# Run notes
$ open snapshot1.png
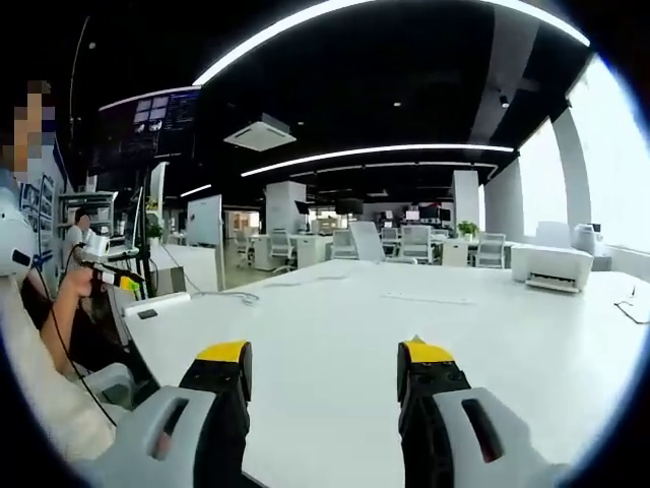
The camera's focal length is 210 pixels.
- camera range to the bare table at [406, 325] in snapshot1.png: 42 centimetres.
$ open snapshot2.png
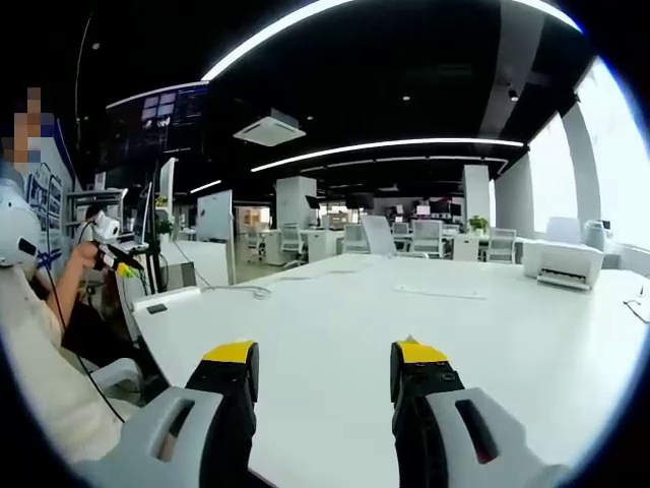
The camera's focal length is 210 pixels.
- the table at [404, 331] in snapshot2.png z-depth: 36 centimetres.
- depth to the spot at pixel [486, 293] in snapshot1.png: 56 centimetres.
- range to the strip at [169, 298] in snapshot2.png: 47 centimetres.
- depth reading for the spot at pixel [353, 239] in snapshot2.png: 386 centimetres.
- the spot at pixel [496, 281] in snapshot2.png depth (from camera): 60 centimetres.
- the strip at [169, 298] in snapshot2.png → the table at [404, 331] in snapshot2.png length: 59 centimetres.
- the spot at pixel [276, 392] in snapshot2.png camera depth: 21 centimetres.
